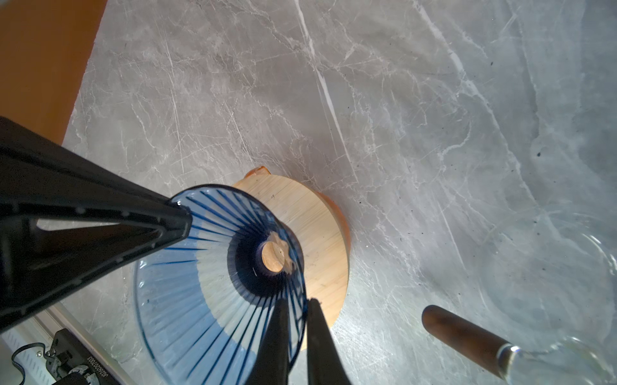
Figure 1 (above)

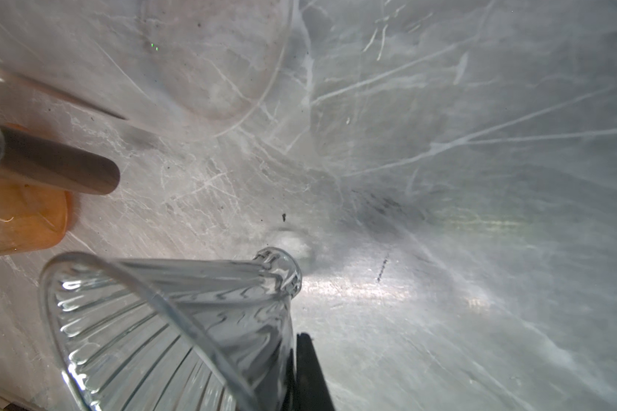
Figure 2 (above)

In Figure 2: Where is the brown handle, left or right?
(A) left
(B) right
A
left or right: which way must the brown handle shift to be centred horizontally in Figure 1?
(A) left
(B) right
A
